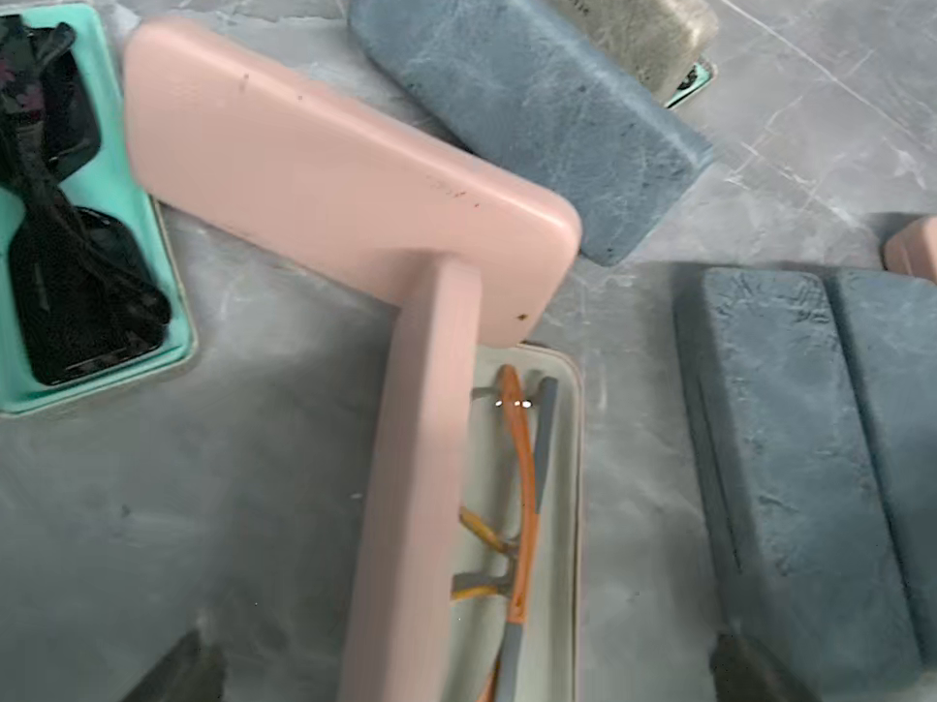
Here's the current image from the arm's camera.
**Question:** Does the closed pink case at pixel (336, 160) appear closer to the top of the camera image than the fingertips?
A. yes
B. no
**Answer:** A

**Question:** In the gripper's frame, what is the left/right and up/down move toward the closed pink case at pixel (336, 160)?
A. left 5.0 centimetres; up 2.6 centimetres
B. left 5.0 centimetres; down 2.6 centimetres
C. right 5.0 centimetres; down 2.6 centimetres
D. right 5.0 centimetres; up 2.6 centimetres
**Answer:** A

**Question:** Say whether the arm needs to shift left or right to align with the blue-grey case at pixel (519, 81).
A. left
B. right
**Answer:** B

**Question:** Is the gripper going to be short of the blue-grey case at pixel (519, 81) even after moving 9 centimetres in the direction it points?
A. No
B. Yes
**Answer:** B

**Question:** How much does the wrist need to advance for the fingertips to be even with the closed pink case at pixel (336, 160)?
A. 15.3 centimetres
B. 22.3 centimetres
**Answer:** A

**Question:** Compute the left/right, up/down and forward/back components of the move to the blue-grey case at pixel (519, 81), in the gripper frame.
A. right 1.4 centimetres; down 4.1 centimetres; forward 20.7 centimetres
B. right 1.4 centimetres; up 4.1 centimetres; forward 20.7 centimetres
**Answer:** B

